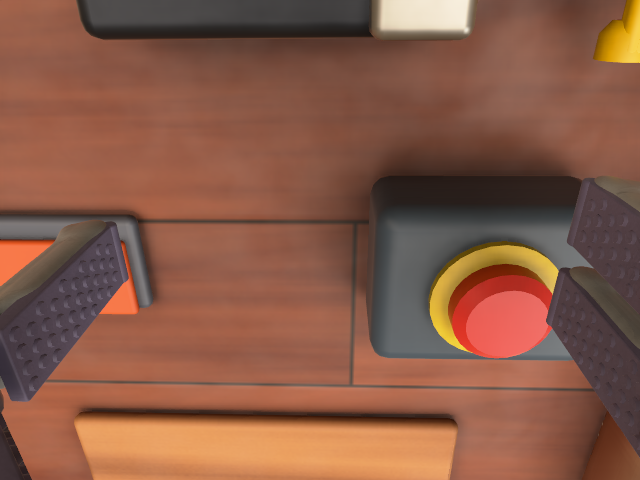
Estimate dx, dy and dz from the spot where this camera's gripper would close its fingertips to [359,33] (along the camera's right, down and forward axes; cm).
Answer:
(0.7, -6.7, 1.5)

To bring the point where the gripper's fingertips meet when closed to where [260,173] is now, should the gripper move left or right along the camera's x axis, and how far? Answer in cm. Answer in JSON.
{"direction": "left", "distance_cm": 3.1}

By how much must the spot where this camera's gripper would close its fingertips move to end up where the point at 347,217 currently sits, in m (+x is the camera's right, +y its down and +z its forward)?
(0.007, -0.013, 0.084)

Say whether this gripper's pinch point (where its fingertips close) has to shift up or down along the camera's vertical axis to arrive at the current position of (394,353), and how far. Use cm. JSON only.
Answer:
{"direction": "down", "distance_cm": 4.3}

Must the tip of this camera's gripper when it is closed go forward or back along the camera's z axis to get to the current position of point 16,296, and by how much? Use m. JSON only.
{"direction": "back", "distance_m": 0.035}

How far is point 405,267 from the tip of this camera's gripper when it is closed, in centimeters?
5.1

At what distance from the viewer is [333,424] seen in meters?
0.26

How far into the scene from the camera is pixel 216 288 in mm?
235

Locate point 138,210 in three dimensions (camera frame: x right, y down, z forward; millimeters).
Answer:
(-83, -14, 217)

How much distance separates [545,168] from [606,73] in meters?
0.04

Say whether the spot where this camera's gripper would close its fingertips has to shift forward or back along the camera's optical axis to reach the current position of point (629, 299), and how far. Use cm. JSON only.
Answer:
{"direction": "back", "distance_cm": 3.1}

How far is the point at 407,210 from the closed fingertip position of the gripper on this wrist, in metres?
0.05

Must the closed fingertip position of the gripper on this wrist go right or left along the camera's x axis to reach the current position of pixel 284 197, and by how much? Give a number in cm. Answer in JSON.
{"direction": "left", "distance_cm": 2.1}

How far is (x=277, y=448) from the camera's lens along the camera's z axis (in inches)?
10.69

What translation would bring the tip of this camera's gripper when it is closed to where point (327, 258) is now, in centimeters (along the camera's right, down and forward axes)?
(-0.2, 0.6, 9.4)

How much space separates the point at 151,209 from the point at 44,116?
0.187ft

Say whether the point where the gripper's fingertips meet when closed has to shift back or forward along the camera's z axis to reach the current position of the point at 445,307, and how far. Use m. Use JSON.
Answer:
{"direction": "forward", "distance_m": 0.044}

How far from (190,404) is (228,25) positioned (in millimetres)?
210

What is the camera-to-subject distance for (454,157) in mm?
200

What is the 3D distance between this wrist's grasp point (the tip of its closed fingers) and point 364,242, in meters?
0.09
